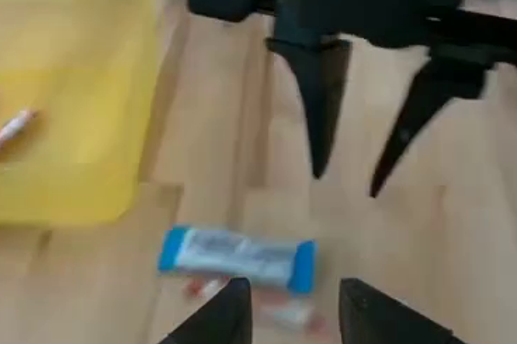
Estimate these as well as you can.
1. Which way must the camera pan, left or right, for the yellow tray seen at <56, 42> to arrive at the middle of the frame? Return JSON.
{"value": "left"}
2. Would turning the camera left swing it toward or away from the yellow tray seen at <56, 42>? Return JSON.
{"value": "toward"}
